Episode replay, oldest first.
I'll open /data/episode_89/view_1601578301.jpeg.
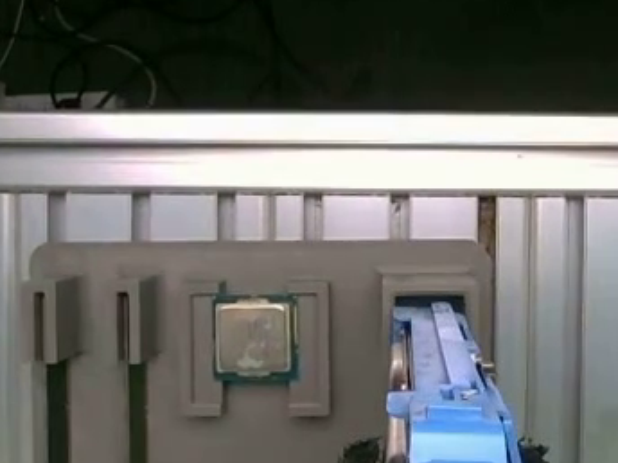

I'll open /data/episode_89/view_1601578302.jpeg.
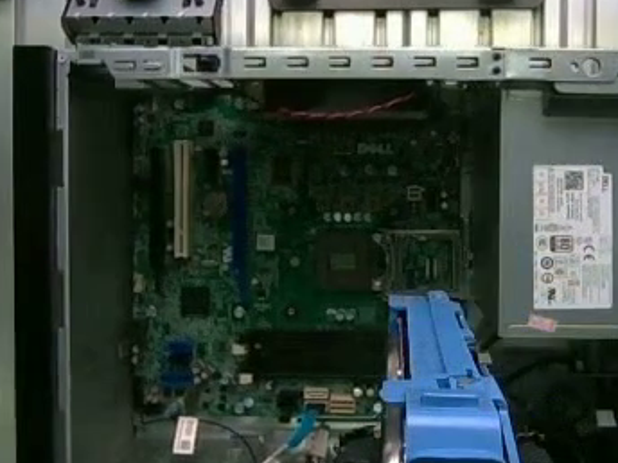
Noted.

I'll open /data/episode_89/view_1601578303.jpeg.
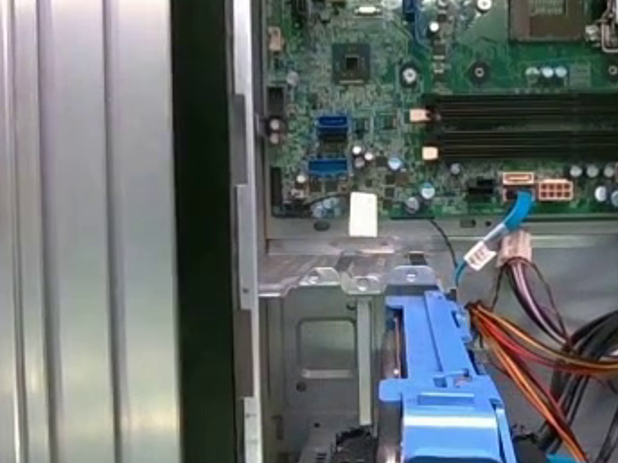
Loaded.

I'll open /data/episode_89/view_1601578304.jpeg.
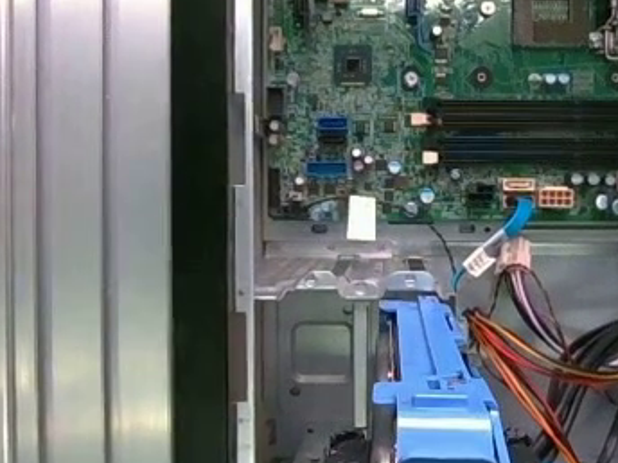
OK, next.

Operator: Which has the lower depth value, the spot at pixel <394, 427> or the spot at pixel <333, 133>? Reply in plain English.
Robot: The spot at pixel <394, 427> is closer.
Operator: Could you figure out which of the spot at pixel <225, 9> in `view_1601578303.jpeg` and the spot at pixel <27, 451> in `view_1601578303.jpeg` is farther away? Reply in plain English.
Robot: the spot at pixel <27, 451> in `view_1601578303.jpeg`
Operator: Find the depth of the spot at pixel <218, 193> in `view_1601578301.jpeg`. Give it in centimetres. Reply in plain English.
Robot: I'd estimate 33.3cm.
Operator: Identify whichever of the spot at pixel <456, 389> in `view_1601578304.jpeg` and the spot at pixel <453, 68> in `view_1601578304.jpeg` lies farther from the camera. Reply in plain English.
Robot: the spot at pixel <453, 68> in `view_1601578304.jpeg`
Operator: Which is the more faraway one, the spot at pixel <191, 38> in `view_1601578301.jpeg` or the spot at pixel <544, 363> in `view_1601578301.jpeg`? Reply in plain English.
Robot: It's the spot at pixel <191, 38> in `view_1601578301.jpeg`.
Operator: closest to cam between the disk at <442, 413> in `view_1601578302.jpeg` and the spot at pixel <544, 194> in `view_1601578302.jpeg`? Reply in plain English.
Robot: The disk at <442, 413> in `view_1601578302.jpeg`.
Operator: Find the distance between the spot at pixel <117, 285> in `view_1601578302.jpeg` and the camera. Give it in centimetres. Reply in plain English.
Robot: It's roughly 52.0cm from the lens.
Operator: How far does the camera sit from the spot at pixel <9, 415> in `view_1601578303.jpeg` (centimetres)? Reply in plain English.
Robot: Roughly 45.2cm.
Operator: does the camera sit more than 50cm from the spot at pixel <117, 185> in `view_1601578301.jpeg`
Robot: Nope
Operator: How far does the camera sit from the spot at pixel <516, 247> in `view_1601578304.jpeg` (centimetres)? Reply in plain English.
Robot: Approximately 38.8cm.
